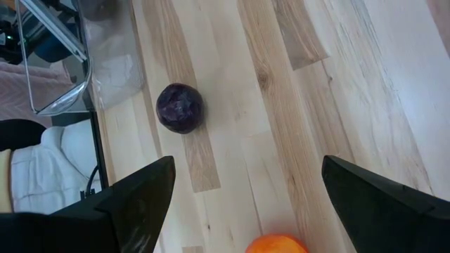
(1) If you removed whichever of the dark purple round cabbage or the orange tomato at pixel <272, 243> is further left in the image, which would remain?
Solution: The orange tomato.
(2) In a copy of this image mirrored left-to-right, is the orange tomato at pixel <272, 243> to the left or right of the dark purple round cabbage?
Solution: Left.
